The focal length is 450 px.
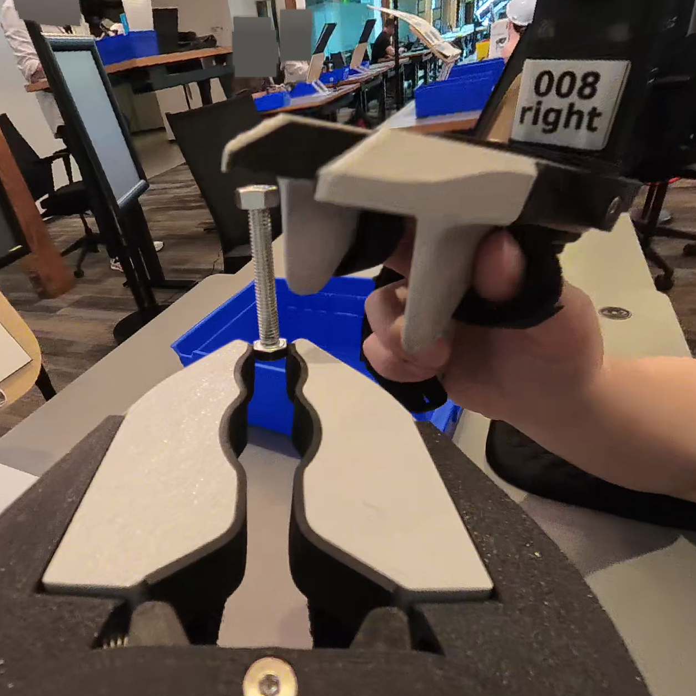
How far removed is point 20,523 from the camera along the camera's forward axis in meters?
0.062

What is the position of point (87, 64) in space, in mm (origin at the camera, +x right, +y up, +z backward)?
(-535, 572, -863)

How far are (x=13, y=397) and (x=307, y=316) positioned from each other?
37.6 cm

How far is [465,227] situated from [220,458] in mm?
89

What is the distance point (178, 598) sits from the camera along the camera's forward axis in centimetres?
6.1

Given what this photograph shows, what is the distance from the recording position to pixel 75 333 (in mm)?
2331

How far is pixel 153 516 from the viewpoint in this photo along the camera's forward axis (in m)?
0.067

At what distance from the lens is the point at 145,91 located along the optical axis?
2158mm

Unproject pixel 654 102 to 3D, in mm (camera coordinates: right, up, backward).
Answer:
(1015, 834, -1803)

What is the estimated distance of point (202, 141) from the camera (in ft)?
4.447

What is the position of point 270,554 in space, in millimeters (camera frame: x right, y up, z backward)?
(-70, -178, -367)

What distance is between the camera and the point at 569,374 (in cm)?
24.3

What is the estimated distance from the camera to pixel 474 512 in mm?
79

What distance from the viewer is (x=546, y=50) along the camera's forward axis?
197 millimetres

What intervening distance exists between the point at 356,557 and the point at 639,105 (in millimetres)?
206

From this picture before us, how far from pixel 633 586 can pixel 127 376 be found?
0.605 meters
